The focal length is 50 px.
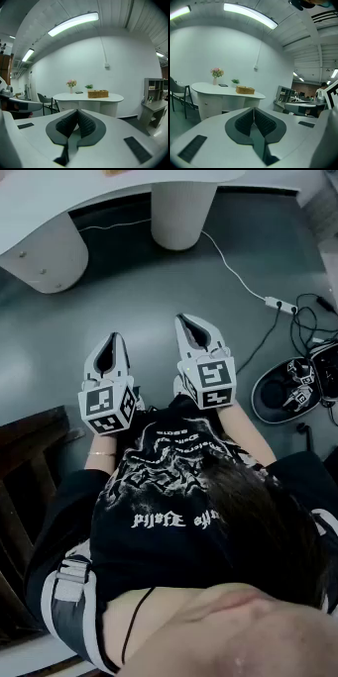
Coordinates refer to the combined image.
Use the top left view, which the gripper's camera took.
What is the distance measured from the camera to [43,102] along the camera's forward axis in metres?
1.127

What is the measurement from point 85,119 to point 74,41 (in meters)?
1.879

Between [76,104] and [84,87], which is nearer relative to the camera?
[76,104]

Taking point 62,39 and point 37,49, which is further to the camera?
point 37,49

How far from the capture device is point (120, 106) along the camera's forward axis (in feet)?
3.356

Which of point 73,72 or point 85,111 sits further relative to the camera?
point 73,72

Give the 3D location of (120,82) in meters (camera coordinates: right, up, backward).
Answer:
(0.845, 0.042, -1.025)

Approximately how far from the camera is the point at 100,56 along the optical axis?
1119 mm

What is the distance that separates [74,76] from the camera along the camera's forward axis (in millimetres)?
1319

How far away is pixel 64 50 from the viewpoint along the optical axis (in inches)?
54.69

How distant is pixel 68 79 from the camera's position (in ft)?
4.532

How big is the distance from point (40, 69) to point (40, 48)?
3.558 feet

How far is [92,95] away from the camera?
0.750m

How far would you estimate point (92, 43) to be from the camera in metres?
1.144

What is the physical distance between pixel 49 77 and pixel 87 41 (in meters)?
1.763

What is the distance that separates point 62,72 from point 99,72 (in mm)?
1069

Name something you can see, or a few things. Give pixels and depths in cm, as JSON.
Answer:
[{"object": "white curved table", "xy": [116, 97], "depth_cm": 69.5}, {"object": "small plant", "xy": [89, 86], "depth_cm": 109.4}, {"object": "woven wicker basket box", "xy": [97, 94], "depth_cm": 74.8}]

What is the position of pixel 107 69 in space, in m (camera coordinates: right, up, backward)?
(0.554, 0.342, -1.094)
